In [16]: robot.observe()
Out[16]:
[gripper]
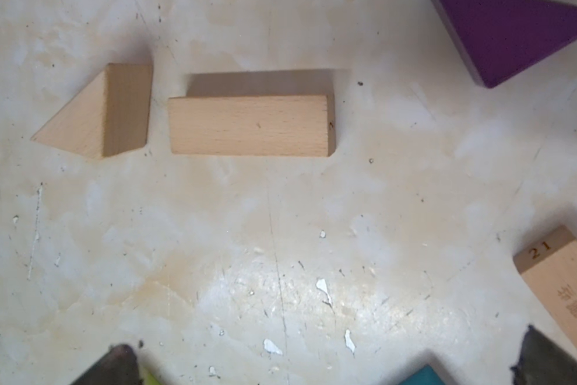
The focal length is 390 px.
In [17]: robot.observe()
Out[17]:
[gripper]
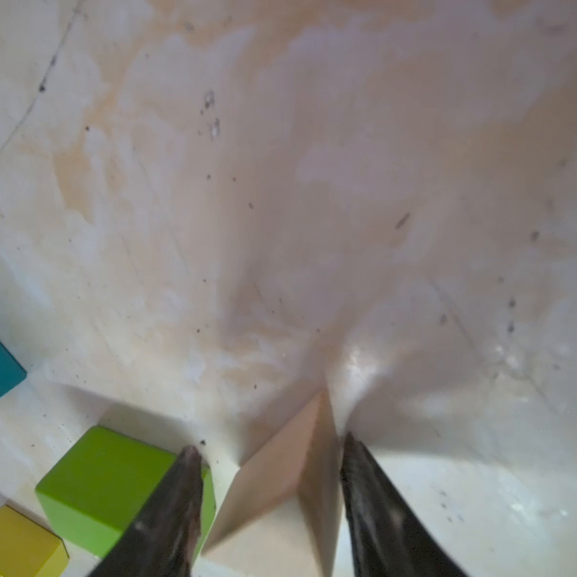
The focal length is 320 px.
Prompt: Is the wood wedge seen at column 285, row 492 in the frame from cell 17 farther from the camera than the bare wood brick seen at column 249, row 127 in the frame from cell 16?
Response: no

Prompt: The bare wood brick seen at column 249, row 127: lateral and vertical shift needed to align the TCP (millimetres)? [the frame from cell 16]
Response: left 37 and up 17

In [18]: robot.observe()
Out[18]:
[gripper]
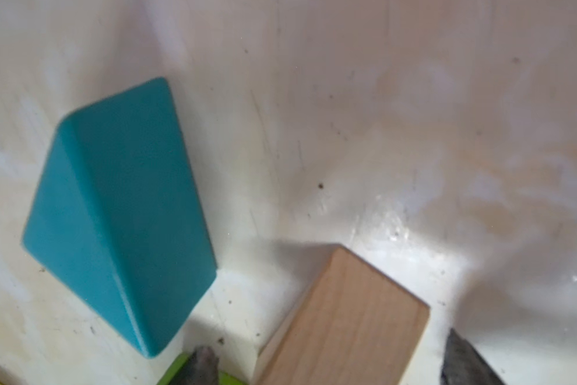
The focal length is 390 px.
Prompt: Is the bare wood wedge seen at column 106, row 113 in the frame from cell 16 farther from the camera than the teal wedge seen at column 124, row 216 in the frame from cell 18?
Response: yes

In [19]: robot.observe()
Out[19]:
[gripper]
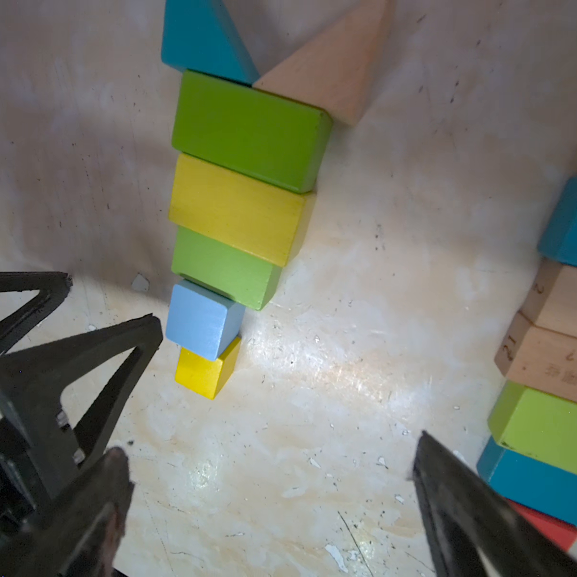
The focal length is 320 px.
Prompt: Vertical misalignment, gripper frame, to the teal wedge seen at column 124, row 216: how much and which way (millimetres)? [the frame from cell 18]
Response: up 37

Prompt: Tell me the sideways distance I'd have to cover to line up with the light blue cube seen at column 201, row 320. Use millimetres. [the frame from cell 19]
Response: left 36

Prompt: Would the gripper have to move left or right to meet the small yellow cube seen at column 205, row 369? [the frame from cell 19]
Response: left

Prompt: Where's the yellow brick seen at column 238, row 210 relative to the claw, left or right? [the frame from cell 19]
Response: left

